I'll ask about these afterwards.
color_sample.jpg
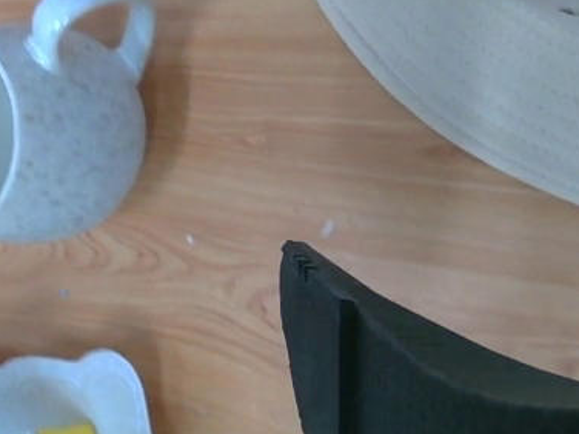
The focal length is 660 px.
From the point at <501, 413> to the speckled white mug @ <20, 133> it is 8 in.
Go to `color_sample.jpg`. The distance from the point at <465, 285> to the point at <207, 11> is 6 in.
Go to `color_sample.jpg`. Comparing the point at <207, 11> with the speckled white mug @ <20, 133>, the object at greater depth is the point at <207, 11>.
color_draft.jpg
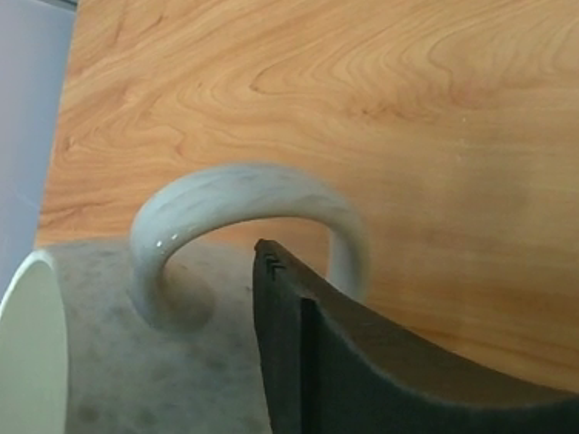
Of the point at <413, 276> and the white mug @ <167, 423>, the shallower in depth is the white mug @ <167, 423>.
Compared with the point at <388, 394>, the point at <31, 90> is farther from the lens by 16 in.
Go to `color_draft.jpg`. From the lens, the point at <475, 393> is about 3 in away.
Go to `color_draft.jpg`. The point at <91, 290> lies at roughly 6 in from the camera.
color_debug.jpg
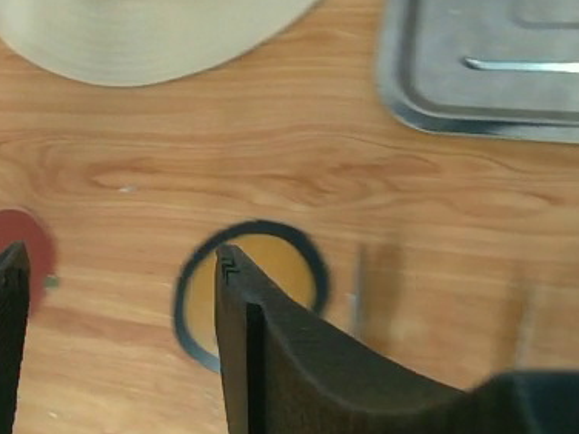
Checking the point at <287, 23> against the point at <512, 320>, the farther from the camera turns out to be the point at <287, 23>.
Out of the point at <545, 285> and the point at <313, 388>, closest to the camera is the point at <313, 388>.
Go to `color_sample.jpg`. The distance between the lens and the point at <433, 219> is 10 in.
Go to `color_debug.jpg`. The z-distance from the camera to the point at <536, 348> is 13 in.
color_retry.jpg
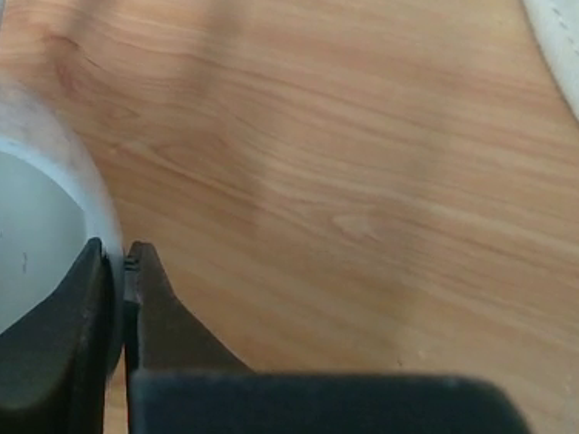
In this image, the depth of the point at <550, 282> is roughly 6 in.
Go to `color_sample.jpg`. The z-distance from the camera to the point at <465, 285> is 10 in.
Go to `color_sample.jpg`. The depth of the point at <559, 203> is 10 in.
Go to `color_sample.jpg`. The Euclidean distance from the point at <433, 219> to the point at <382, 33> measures 3 in.
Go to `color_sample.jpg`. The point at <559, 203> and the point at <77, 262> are 8 in apart.
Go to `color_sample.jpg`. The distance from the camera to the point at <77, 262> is 13 in.
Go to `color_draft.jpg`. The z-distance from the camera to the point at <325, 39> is 9 in.
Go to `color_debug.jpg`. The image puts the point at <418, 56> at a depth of 15 in.
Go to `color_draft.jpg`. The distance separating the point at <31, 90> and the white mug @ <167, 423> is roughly 16 in.
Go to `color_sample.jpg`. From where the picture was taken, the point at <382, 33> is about 10 in away.
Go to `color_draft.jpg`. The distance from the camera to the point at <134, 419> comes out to 5 in.
